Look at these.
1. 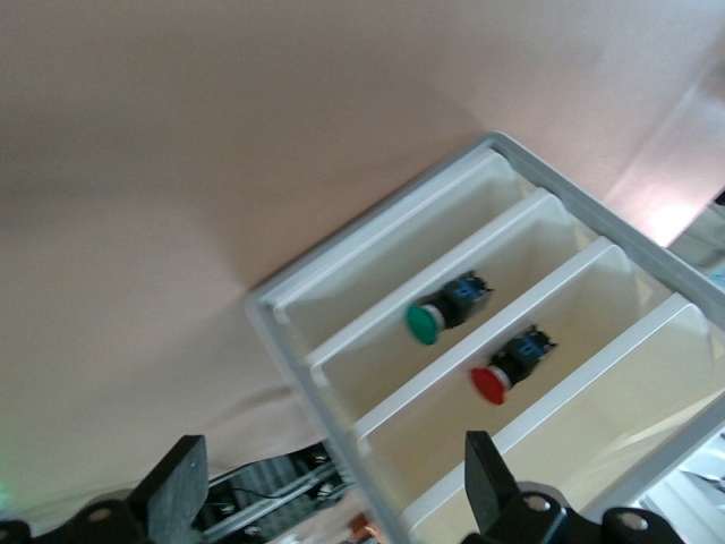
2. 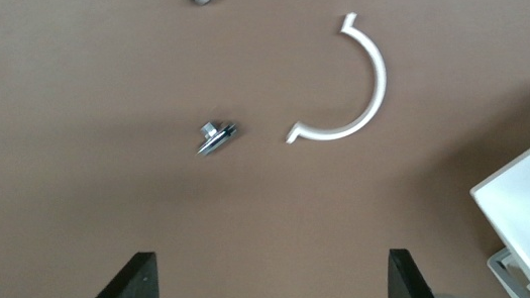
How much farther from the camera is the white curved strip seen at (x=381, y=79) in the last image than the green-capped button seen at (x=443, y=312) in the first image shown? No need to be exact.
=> 193 mm.
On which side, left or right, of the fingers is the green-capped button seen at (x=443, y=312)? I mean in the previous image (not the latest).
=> Right.
